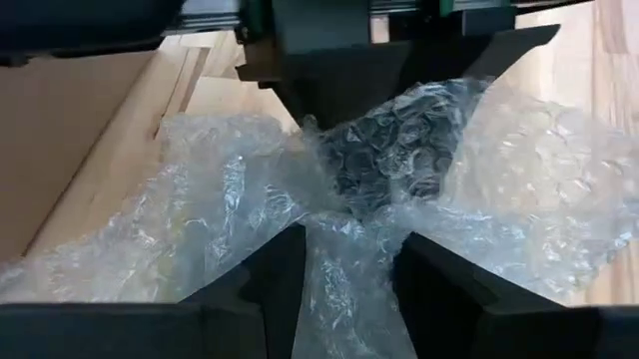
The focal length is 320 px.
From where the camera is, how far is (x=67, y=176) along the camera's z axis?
0.23 m

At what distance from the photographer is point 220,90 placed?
0.24 m

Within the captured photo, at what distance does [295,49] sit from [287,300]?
5.7 centimetres

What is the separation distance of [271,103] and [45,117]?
15.2 cm

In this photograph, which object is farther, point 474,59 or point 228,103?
point 228,103

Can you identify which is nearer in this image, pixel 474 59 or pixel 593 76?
pixel 474 59

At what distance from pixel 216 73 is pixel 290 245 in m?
0.21

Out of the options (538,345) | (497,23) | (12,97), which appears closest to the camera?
(538,345)

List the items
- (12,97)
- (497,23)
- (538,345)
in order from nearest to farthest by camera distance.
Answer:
(538,345), (497,23), (12,97)

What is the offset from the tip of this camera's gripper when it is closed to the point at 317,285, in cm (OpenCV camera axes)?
(-1.2, 1.4, -0.6)

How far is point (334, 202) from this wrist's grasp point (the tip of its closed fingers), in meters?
0.01

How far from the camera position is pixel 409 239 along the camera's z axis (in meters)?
0.09

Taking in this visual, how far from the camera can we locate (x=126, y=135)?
24.2cm

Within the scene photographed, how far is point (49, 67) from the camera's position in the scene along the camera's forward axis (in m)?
0.22

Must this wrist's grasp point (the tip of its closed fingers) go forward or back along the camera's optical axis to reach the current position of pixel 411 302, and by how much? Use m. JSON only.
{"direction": "back", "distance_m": 0.022}

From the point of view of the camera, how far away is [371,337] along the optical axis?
3.96 inches

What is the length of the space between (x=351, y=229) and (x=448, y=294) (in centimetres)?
4.2

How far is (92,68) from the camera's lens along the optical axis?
24.7 centimetres

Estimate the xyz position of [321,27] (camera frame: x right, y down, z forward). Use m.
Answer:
(0.000, -0.035, 0.073)

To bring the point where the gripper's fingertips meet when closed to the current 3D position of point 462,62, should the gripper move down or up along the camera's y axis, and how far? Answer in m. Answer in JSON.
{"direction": "up", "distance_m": 0.054}

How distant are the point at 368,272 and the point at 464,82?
0.07 metres

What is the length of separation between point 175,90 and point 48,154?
3.77 inches

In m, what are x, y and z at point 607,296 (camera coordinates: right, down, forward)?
(0.143, 0.057, 0.160)

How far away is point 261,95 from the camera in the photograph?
23.8 centimetres

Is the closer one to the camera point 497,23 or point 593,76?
point 497,23

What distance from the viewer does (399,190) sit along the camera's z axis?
0.11 meters

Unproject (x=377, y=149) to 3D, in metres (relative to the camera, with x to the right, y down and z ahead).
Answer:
(0.018, -0.011, 0.104)
